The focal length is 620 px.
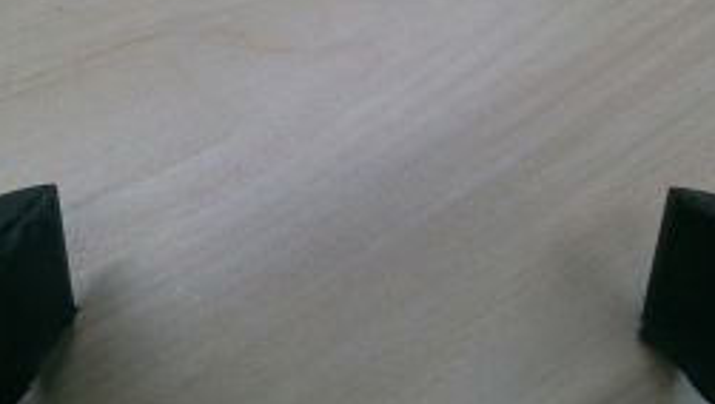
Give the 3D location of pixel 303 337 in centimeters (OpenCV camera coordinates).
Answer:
(-0.9, 2.1, 9.8)

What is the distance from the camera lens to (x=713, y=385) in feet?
0.26

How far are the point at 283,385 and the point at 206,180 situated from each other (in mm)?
38

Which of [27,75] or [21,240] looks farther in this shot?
[27,75]

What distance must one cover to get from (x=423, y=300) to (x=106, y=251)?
0.05 meters

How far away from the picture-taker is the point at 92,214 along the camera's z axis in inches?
4.07

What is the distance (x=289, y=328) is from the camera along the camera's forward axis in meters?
0.10

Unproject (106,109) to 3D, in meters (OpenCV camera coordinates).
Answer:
(-0.047, -0.017, 0.112)

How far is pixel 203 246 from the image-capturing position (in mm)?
103

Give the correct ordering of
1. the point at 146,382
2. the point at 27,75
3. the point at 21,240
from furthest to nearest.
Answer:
the point at 27,75, the point at 146,382, the point at 21,240

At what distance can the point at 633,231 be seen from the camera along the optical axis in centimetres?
11.0

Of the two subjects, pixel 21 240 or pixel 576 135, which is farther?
pixel 576 135

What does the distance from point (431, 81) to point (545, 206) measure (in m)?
0.03

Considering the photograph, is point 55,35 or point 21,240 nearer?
point 21,240

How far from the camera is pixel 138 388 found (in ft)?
0.30

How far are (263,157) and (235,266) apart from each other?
0.068ft

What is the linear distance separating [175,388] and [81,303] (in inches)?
0.83

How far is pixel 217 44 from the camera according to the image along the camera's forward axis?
0.12 meters

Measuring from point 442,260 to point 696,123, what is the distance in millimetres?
57

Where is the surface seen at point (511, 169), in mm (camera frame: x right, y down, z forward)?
(27, -6, 114)

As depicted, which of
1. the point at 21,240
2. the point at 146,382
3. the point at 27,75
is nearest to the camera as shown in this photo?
the point at 21,240

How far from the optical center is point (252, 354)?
3.77 inches

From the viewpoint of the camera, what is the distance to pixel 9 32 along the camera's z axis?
0.12m
